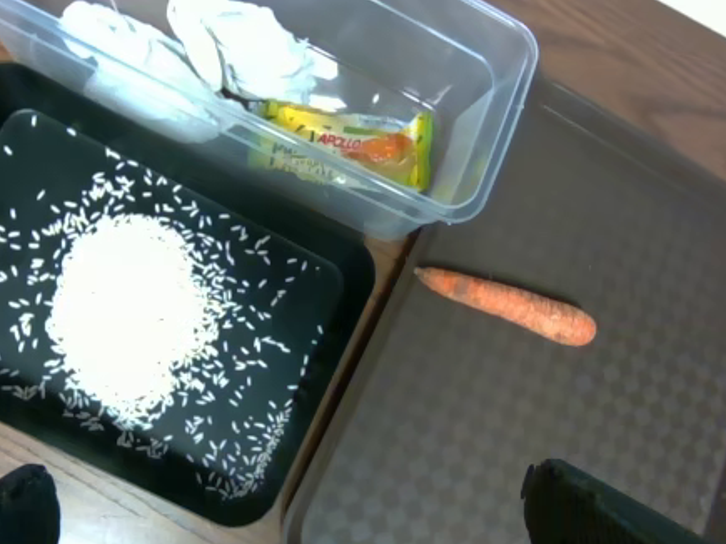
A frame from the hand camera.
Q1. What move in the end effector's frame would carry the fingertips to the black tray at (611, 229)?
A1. Move the gripper 25.0 cm right, 6.2 cm down and 32.8 cm forward.

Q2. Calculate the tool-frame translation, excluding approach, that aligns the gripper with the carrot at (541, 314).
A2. The sideways and vertical offset from the gripper's axis to the carrot at (541, 314) is 17.9 cm right and 10.5 cm down.

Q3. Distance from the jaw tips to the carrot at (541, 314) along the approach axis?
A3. 26.7 cm along the approach axis.

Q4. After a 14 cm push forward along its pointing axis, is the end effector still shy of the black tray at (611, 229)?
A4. Yes

